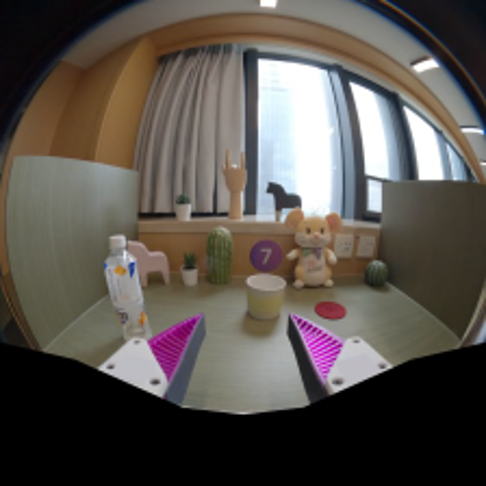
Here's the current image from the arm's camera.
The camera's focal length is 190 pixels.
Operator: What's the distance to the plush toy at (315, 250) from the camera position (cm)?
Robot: Around 57.9cm.
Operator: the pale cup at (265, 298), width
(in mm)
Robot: About 78mm, judging by the image.
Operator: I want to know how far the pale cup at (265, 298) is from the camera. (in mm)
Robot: It's 402mm away.
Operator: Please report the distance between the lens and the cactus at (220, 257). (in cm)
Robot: Roughly 58.7cm.
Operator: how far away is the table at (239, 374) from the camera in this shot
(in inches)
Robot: The camera is 10.1in from the table at (239, 374).
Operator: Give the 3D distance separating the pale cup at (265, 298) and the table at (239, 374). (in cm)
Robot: Best guess: 18.2cm.
